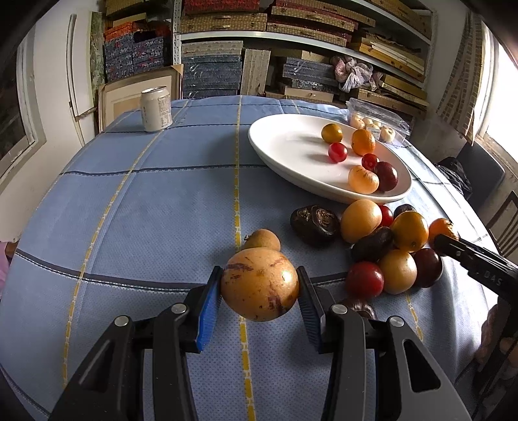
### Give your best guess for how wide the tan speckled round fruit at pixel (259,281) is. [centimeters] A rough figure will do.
4

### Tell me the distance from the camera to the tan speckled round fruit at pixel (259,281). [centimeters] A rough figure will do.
9

